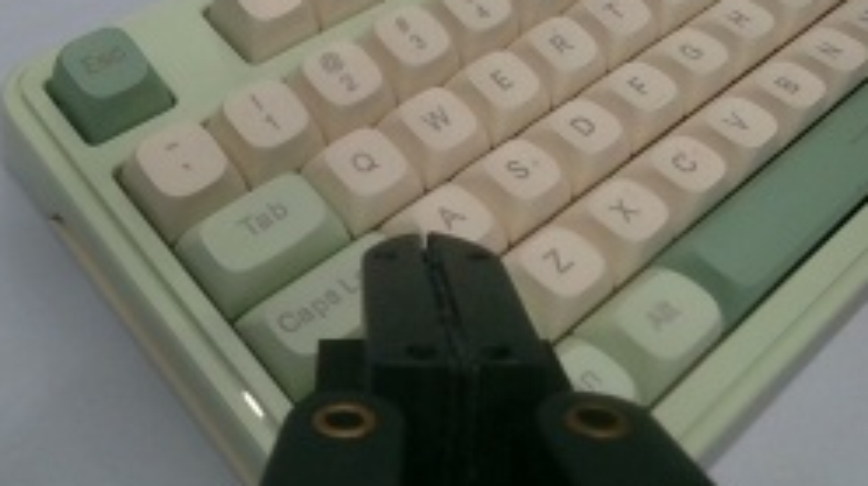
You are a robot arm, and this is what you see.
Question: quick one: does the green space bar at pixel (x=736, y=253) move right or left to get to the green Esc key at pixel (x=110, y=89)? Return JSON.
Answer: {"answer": "left"}

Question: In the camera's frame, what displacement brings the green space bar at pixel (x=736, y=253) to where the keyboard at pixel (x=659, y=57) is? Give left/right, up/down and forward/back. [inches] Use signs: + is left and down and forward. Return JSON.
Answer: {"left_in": 0.1, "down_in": -1.7, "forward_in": 1.1}

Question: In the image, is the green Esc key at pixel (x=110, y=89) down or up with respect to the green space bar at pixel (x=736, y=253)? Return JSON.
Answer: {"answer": "up"}

